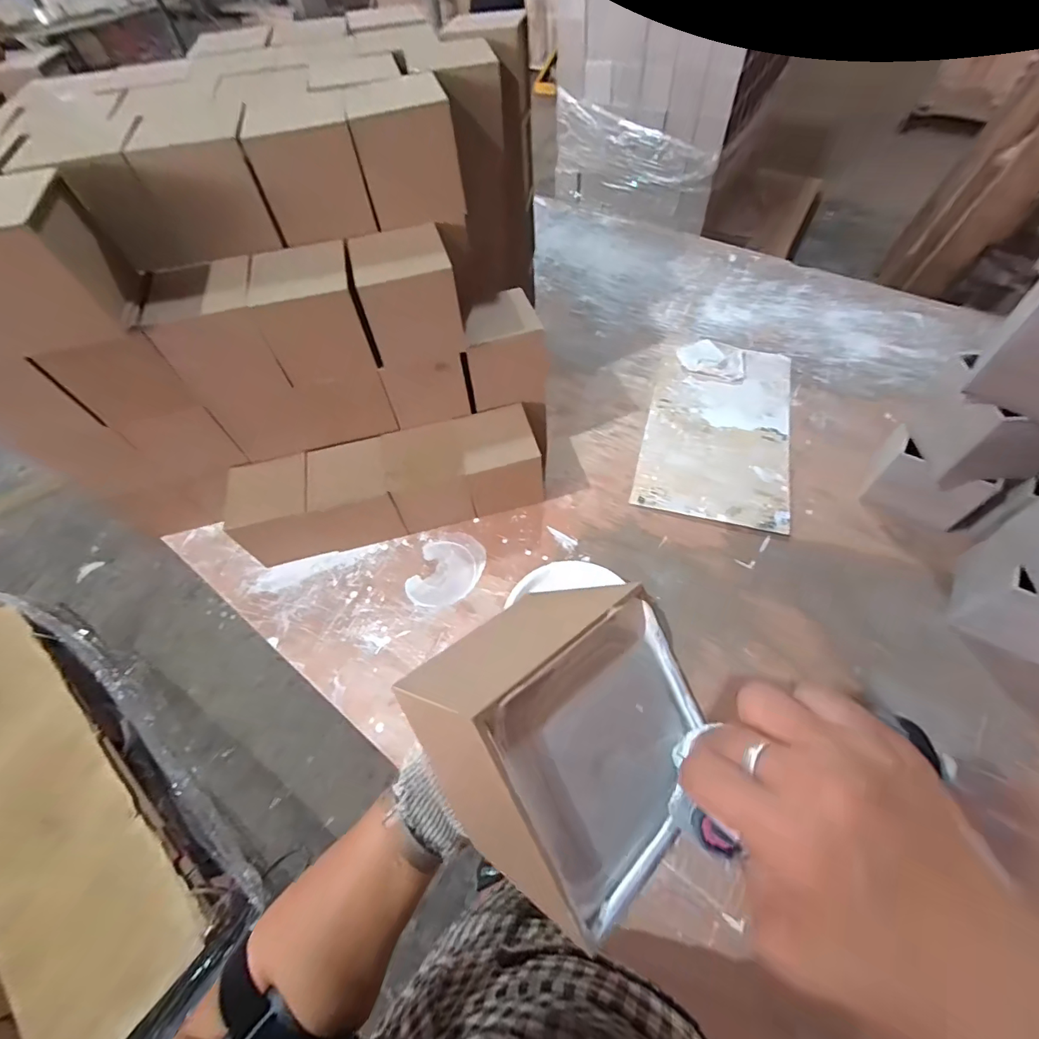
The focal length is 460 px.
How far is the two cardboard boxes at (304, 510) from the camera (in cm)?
68.0
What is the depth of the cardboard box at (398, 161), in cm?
55.8
